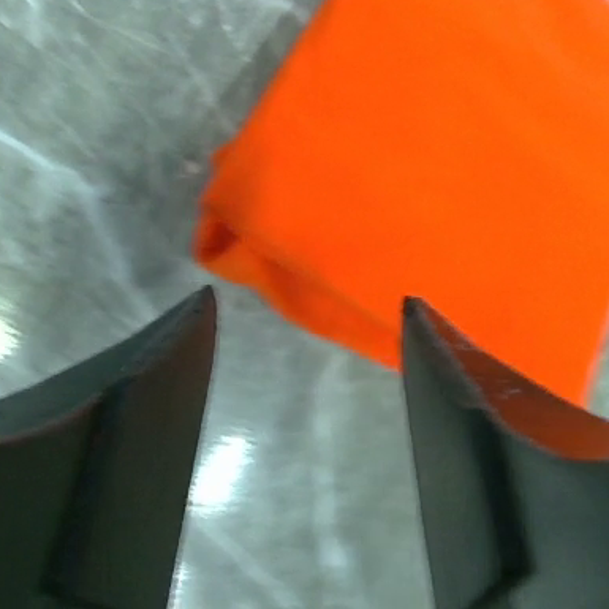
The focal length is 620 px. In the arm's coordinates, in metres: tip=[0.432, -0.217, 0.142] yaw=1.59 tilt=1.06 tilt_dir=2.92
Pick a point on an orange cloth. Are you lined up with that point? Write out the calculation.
Orange cloth: at (451, 146)
Where the gripper would land, going straight down: (204, 312)
Gap right in the picture ≈ 0.110 m
Gap up in the picture ≈ 0.080 m
Picture right, in the arm's axes = (cos(yaw), sin(yaw)) = (cos(1.59), sin(1.59)) = (-0.019, 1.000)
Picture up, in the arm's axes = (-sin(yaw), cos(yaw)) = (-1.000, -0.019)
Move = gap right × picture right + gap up × picture up = 0.110 × (-0.019, 1.000) + 0.080 × (-1.000, -0.019) = (-0.082, 0.108) m
Target = tip + move = (0.432, -0.217) + (-0.082, 0.108) = (0.350, -0.109) m
Length of the move = √((-0.082)² + 0.108²) = 0.136 m
Lined up (within 0.02 m)? 0.136 ≥ 0.02, so no
